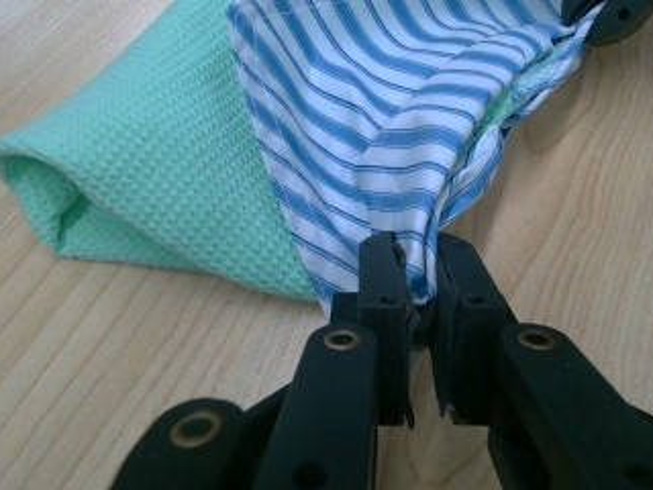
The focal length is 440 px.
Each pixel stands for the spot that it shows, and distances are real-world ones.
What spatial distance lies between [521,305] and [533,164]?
1.78 inches

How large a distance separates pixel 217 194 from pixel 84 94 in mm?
49

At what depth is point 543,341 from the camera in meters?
0.07

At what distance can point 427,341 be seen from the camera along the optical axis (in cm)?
9.2

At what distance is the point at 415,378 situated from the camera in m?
0.10

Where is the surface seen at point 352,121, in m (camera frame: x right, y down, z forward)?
(0.007, -0.033, 0.118)

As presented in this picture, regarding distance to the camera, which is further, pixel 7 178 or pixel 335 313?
pixel 7 178

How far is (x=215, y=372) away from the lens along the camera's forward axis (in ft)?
0.39

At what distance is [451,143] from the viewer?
9.5cm

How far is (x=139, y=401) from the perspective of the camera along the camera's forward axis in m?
0.12

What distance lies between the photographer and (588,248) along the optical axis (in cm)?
11.7

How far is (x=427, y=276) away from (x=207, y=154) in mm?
69

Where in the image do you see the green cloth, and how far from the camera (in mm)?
(168, 174), 119 mm

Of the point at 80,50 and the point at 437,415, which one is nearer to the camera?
the point at 437,415

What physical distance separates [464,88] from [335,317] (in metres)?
0.06

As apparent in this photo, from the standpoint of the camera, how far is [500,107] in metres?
0.11

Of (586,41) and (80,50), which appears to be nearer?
(586,41)

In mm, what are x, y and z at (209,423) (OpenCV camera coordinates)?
(-16, 24, 61)
